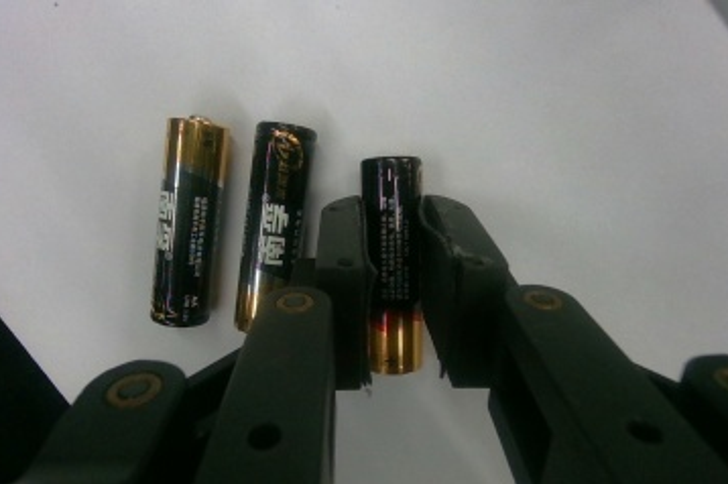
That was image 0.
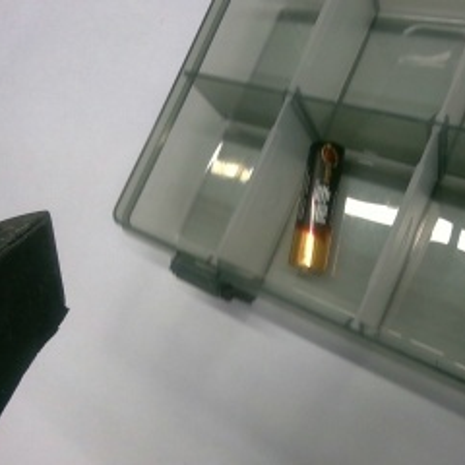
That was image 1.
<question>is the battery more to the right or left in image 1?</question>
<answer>Right.</answer>
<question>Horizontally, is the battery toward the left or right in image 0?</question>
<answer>Left.</answer>
